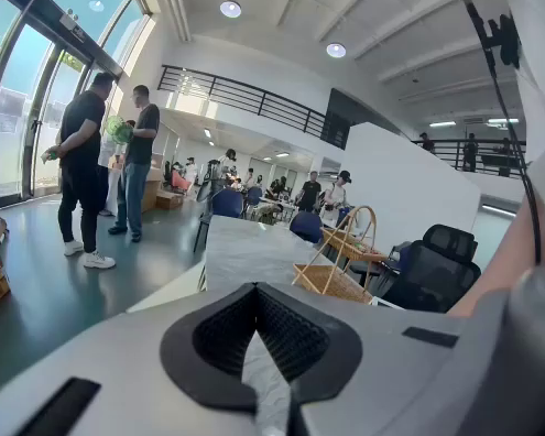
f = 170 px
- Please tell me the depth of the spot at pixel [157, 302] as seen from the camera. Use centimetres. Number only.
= 105.1
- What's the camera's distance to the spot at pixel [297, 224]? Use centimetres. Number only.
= 211.6
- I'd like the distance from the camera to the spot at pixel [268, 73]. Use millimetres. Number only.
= 3932
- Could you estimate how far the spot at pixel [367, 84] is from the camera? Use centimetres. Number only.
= 474.6
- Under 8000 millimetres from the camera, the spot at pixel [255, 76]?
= Yes.
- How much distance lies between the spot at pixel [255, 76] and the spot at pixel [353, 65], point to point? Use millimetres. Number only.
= 3751
